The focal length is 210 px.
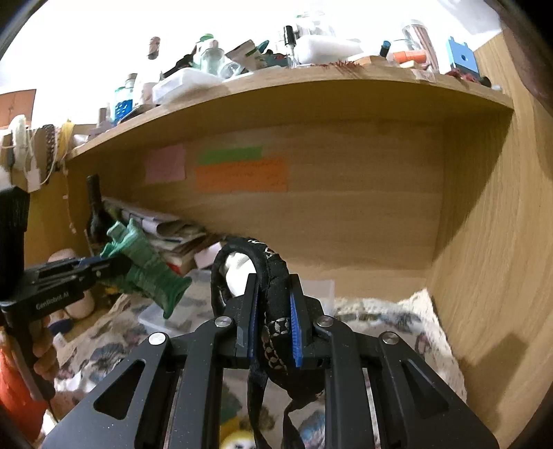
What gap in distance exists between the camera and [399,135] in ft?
1.015

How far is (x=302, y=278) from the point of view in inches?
17.93

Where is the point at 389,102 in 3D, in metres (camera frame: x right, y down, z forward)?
(0.141, -0.151, 0.194)

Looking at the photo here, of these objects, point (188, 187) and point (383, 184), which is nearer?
point (383, 184)

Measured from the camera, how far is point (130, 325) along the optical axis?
305 mm

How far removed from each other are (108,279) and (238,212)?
31.7cm

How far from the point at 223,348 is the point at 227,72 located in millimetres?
371

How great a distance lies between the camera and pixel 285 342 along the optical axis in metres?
0.083

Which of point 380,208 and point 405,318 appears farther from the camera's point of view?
point 380,208

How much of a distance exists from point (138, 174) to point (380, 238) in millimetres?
617

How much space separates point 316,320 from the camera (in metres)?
0.079

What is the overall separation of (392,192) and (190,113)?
0.354m

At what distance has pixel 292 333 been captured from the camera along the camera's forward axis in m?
0.080

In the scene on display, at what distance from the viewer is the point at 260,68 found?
0.544 ft

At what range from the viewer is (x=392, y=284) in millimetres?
398

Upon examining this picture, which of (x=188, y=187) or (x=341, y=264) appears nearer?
(x=341, y=264)

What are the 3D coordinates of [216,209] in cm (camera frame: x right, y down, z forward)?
(-12.2, -4.4, 46.3)
